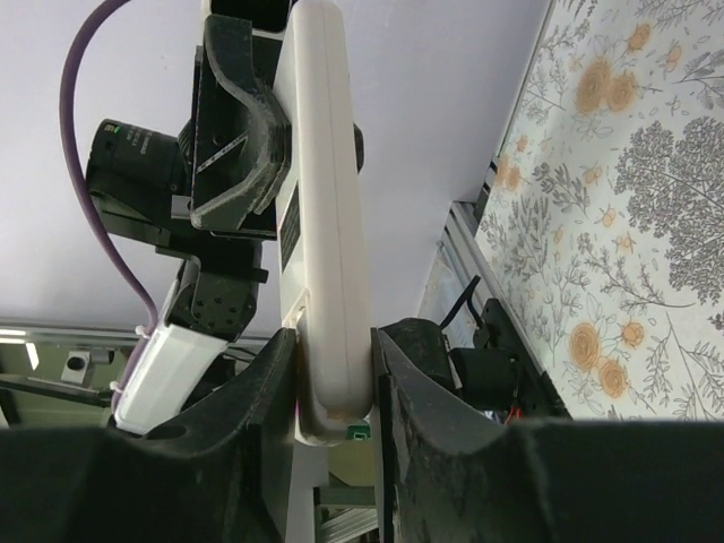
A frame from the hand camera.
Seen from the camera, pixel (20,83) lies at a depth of 0.572 m.
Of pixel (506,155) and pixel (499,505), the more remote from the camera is pixel (506,155).
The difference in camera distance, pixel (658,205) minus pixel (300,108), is 0.202 m.
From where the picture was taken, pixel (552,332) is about 0.456 m away.
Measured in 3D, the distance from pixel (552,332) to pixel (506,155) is 0.224 m.
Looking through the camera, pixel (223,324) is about 0.359 m away.
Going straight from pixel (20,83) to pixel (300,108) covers 0.614 m.
